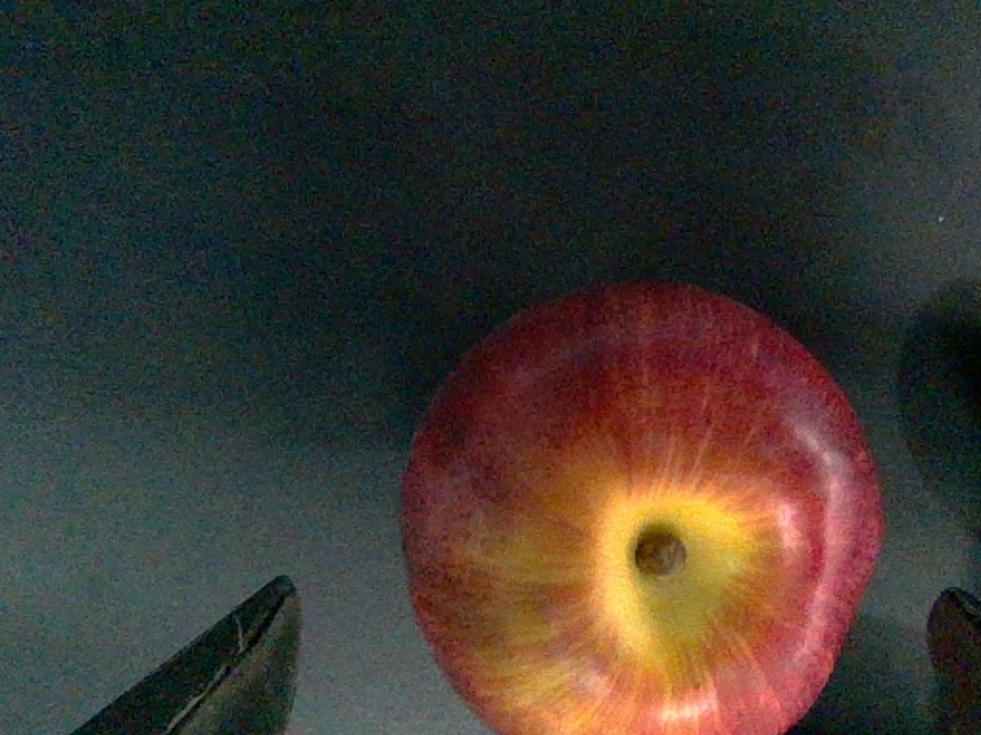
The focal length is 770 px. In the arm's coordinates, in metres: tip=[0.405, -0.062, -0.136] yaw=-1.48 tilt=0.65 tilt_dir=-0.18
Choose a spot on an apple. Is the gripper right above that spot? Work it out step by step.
Apple: pixel (640, 524)
Spot straight below the gripper: (611, 610)
Error right in the image ≈ 0.003 m
Error up in the image ≈ 0.012 m
Image right, in the arm's axes = (cos(yaw), sin(yaw)) = (cos(-1.48), sin(-1.48)) = (0.091, -0.996)
Image up, in the arm's axes = (-sin(yaw), cos(yaw)) = (0.996, 0.091)
Move = error right × image right + error up × image up = 0.003 × (0.091, -0.996) + 0.012 × (0.996, 0.091) = (0.012, -0.002) m
Goal = tip + move = (0.405, -0.062) + (0.012, -0.002) = (0.417, -0.064) m
Distance to move = √(0.012² + (-0.002)²) = 0.012 m
Lined up (within 0.02 m)? 0.012 < 0.02, so yes
